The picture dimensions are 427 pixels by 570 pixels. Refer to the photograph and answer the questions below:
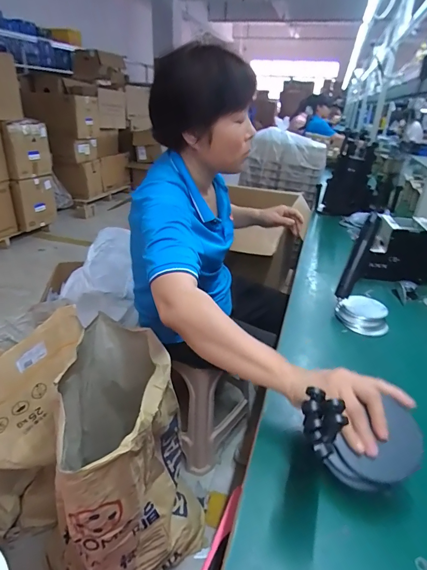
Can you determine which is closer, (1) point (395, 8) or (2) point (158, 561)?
(2) point (158, 561)

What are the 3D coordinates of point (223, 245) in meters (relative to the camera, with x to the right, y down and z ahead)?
(0.026, -0.099, 0.886)

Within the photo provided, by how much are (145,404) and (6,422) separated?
1.363 ft

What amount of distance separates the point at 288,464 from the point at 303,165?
1.790 meters

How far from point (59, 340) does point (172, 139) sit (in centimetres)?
54.6

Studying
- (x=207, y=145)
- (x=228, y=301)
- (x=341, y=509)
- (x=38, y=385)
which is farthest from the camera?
(x=228, y=301)

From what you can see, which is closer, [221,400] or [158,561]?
[158,561]

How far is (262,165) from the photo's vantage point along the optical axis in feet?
6.593

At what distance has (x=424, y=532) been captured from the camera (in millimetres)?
384

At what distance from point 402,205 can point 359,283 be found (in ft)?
3.556

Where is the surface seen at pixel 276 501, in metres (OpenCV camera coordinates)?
(0.074, 0.254, 0.411)

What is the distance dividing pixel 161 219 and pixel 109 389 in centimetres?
51.6

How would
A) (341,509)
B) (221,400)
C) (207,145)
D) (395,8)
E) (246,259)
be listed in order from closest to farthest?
(341,509) < (207,145) < (246,259) < (221,400) < (395,8)

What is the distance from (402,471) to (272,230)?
928 millimetres

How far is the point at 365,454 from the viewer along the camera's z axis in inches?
15.61

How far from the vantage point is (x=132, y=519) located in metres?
0.701

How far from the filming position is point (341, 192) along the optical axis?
154.4 cm

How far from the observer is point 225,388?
1.521 meters

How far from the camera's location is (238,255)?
50.01 inches

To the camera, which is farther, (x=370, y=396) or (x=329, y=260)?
(x=329, y=260)

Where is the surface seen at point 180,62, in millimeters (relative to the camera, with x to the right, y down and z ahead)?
(-63, -421, 661)

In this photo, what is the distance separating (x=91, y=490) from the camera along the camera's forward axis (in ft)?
1.827

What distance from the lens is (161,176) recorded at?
0.753 meters
